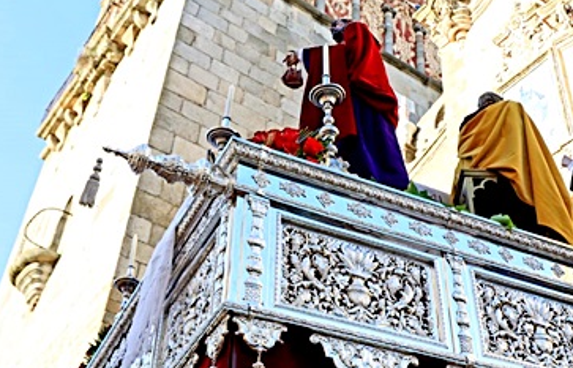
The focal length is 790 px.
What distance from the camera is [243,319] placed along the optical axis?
3.37 m

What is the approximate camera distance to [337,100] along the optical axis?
4.66 metres

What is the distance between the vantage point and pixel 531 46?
43.5 ft

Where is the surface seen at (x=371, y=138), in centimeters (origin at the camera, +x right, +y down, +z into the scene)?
(56, -30, 515)

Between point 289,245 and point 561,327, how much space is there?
5.18 feet

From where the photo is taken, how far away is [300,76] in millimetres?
5302

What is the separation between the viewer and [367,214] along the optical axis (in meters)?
4.02

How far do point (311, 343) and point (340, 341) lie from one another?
126 millimetres

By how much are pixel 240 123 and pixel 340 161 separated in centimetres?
778

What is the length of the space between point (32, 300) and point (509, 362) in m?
9.61

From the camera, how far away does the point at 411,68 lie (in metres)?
17.1

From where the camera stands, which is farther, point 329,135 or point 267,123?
point 267,123

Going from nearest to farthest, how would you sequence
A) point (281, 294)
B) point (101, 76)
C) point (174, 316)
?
point (281, 294) → point (174, 316) → point (101, 76)

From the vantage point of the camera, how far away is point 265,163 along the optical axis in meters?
3.95

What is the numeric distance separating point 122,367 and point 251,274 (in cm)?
163

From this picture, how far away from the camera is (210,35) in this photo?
500 inches

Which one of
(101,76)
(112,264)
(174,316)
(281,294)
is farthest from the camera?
(101,76)

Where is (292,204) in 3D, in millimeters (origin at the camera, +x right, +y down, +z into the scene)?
(34, 99, 3867)

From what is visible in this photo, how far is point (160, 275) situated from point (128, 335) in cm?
51

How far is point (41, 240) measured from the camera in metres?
13.2

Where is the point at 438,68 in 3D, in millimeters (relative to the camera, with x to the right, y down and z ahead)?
(3487, -2661, 17967)

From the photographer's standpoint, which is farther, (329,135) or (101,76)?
(101,76)

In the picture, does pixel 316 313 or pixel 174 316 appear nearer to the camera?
pixel 316 313
